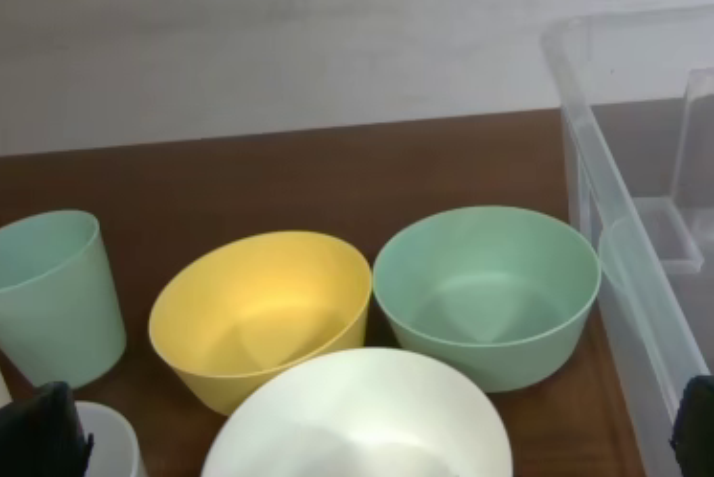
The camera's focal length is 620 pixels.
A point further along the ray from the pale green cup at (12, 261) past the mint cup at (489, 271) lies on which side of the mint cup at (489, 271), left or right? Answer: right
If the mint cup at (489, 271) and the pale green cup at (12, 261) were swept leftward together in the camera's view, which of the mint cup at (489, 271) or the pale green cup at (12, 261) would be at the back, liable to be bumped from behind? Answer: the mint cup
